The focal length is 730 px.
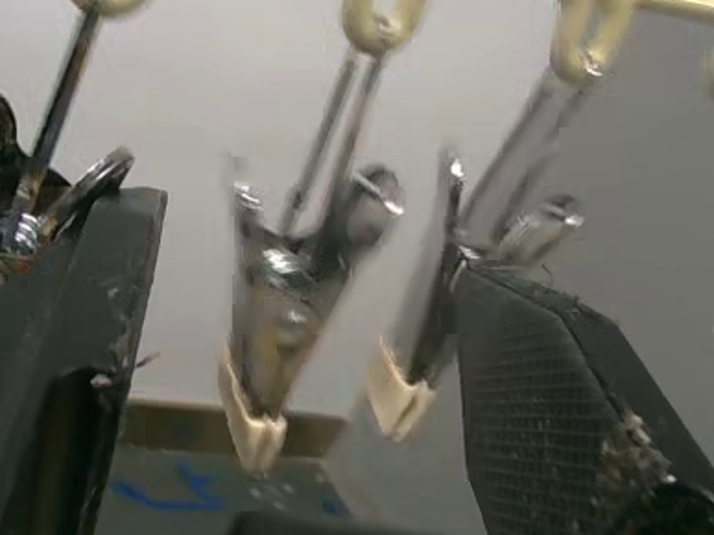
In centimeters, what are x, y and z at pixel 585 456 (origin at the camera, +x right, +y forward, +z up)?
(2.2, 7.6, -1.8)

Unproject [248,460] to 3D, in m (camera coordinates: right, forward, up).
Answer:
(-0.027, 0.182, -0.048)

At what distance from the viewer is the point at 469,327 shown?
10.5 cm

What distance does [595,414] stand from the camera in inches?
3.01

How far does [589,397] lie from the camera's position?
0.078 m

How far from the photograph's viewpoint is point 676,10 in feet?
0.523

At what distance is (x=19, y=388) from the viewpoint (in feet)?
0.205

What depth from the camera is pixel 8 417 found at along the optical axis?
0.204ft

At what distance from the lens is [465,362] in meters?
0.105

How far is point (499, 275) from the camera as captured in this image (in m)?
0.102

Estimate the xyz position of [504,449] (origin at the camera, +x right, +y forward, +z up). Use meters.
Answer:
(0.017, 0.089, -0.021)

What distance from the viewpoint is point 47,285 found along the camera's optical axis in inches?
2.82
